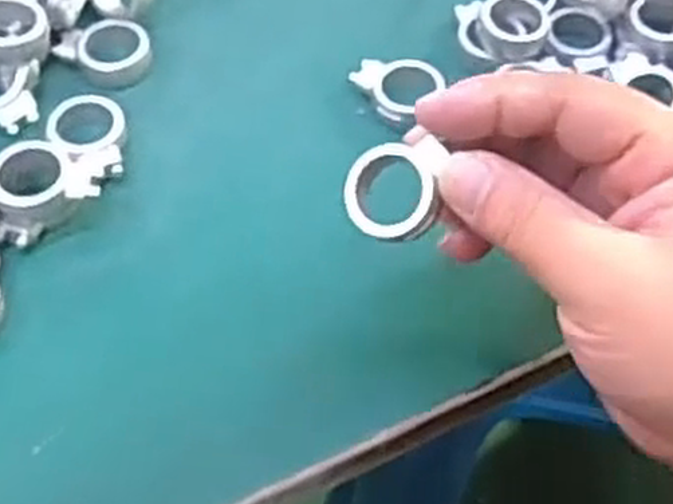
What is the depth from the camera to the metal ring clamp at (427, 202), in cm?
28.8
